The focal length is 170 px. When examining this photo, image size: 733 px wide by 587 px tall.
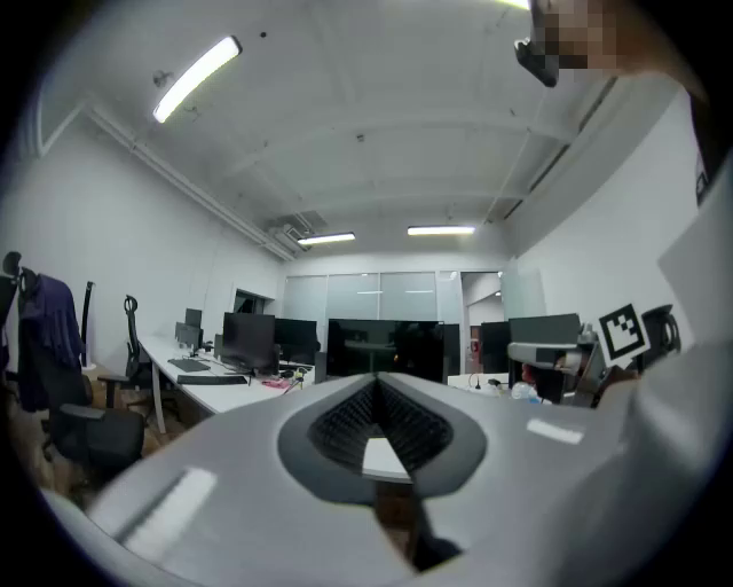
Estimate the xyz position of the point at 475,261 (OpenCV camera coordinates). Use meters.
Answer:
(2.194, -0.602, 3.168)

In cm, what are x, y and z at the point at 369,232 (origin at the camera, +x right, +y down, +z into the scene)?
(2.5, -132.6, 373.6)

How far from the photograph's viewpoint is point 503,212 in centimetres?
298.3

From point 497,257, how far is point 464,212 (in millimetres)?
1174

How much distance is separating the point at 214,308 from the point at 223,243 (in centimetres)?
116.2

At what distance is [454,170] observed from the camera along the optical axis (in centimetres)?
221.5

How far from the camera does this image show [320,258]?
3858mm

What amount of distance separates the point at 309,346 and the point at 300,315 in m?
2.41

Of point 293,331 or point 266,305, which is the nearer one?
point 293,331

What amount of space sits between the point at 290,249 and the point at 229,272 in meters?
1.56

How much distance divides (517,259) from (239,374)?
455.2cm

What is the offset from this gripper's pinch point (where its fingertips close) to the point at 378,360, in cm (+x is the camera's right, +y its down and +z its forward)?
(4.4, 29.7, 72.8)

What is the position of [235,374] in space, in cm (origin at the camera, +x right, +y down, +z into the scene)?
(-95.4, 59.6, 99.0)

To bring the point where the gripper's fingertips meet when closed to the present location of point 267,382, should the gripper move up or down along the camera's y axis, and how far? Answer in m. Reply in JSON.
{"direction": "down", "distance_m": 0.529}

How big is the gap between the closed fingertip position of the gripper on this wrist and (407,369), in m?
0.79

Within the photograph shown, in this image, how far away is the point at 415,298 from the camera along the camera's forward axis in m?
3.26

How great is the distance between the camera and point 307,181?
2571mm

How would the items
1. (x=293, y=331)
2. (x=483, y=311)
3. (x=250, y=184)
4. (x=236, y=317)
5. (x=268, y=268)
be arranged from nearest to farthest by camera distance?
(x=236, y=317), (x=293, y=331), (x=250, y=184), (x=483, y=311), (x=268, y=268)

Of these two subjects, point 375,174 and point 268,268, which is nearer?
point 375,174

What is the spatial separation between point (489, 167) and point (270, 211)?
13.417ft

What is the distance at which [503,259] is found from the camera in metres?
3.05

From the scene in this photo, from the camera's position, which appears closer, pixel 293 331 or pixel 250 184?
pixel 293 331

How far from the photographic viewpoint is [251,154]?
178.1 centimetres

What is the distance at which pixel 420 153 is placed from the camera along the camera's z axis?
2004 mm

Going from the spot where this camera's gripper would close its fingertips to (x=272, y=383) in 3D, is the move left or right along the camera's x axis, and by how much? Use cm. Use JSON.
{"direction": "left", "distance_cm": 61.6}

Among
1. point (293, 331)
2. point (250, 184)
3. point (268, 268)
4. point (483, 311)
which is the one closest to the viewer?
point (293, 331)

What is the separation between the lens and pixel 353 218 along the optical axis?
3.71 meters
